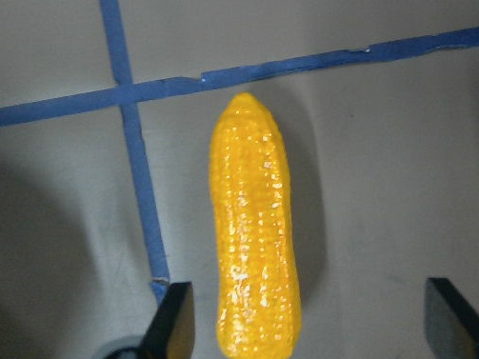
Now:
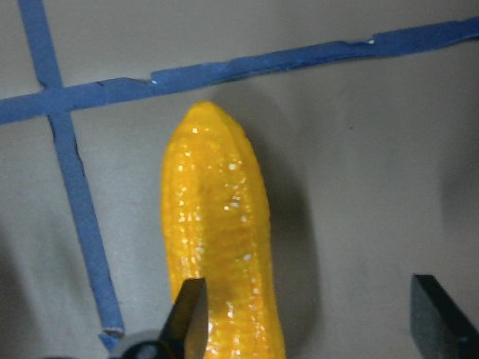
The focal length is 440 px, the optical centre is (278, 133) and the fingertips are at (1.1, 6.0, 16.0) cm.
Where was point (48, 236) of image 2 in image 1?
[113, 202]
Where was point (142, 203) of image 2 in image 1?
[190, 174]
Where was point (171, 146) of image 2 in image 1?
[220, 123]
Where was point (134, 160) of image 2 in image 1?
[185, 140]
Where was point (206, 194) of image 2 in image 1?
[246, 158]
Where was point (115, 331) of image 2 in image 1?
[162, 280]
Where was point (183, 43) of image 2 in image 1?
[226, 51]
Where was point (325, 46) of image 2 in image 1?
[333, 53]
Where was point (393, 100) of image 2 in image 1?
[383, 95]
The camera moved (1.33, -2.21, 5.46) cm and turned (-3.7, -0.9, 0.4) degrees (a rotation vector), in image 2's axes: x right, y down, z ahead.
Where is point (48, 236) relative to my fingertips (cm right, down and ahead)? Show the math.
In image 1: (113, 202)
Lens distortion: small
Corrected for the turn = (113, 202) rotated by (3.7, 0.9, -0.4) degrees = (123, 174)
Disparity in x = 123 - 48 = 75 px
Pixels from centre = 123 - 278 = -155 px
Depth = (focal length * move right - pixels from centre * move ahead) / disparity = (440 * 1.33 - (-155) * 5.46) / 75 = (585.2 - (-846.3)) / 75 = 1431.5 / 75 = 19.1 cm
Right of the camera = (x - centre x) * depth / focal length = (48 - 278) * 19.1 / 440 = -10.0 cm
Down from the camera = (y - centre y) * depth / focal length = (236 - 133) * 19.1 / 440 = 4.5 cm
From the fingertips = (right, down, depth) - fingertips = (-10.0, 4.5, 19.1) - (1.1, 6.0, 16.0) = (-11.1, -1.5, 3.1) cm
Between the fingers? no
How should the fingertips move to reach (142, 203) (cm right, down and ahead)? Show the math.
In image 1: (190, 174)
Lens distortion: small
Corrected for the turn = (190, 174) rotated by (3.7, 0.9, -0.4) degrees = (198, 146)
Disparity in y = 146 - 203 = -57 px
Pixels from centre = 146 - 133 = 13 px
Depth = (focal length * move down - pixels from centre * move ahead) / disparity = (440 * (-2.21) - 13 * 5.46) / (-57) = (-972.4 - 70.98) / (-57) = -1043.38 / (-57) = 18.3 cm
Right of the camera = (x - centre x) * depth / focal length = (142 - 278) * 18.3 / 440 = -5.7 cm
Down from the camera = (y - centre y) * depth / focal length = (203 - 133) * 18.3 / 440 = 2.9 cm
From the fingertips = (right, down, depth) - fingertips = (-5.7, 2.9, 18.3) - (1.1, 6.0, 16.0) = (-6.8, -3.1, 2.3) cm
Between the fingers? no
